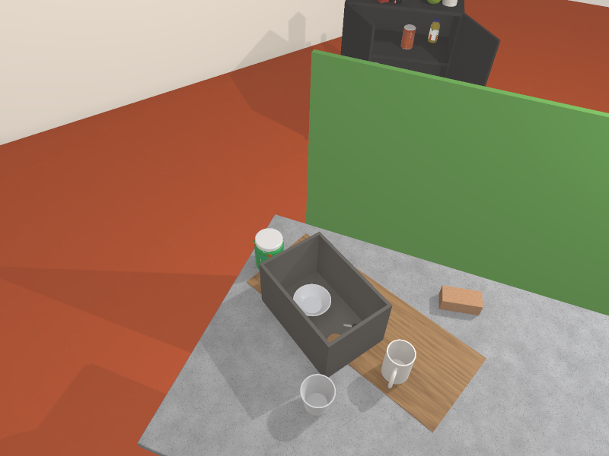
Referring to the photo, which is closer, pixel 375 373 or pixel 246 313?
pixel 375 373

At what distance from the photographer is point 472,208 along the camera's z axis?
178.9cm

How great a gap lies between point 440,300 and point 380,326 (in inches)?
9.96

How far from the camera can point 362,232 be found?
6.859 ft

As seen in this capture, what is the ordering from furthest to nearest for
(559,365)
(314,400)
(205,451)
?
(559,365)
(314,400)
(205,451)

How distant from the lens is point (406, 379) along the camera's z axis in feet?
4.233

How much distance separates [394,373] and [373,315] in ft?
0.482

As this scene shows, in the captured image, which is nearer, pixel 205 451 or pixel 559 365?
pixel 205 451

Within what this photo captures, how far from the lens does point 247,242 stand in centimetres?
267.3

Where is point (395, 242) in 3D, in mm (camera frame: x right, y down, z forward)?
(373, 61, 2062)

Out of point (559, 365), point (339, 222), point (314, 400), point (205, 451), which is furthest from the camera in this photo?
point (339, 222)

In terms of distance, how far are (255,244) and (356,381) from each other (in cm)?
47.4

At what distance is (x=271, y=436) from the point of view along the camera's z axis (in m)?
1.198

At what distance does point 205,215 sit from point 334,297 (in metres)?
1.504

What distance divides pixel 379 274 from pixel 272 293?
1.191 ft

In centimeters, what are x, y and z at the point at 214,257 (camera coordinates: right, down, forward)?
(-46.6, 15.1, 260.0)

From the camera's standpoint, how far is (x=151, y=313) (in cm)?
236.7

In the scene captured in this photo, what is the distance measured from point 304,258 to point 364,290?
208mm

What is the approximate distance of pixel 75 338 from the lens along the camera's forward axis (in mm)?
2271

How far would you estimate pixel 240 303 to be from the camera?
1.446m

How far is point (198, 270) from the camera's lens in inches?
100.08

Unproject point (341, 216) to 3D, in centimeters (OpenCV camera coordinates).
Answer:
(15.2, -4.6, 207.4)
